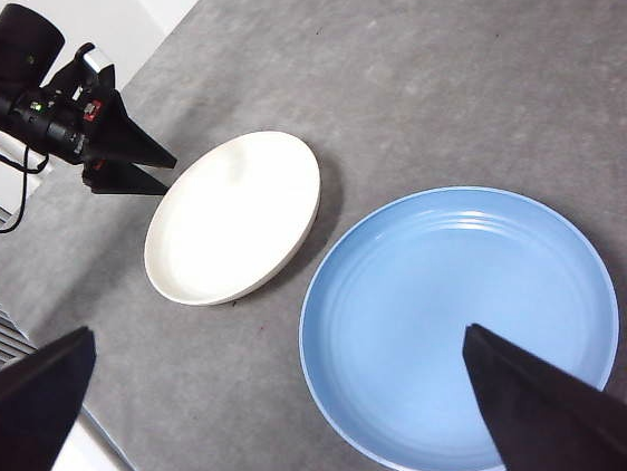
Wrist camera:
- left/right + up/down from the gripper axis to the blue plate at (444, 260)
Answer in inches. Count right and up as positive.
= [4.7, -3.4]
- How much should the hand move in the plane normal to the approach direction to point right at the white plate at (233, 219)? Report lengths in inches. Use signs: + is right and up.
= [-1.8, -4.3]
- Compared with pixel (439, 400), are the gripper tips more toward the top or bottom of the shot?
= top
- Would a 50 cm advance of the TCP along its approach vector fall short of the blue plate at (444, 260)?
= no
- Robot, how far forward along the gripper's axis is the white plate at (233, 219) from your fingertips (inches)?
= 14.4
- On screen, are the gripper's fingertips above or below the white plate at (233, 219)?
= below
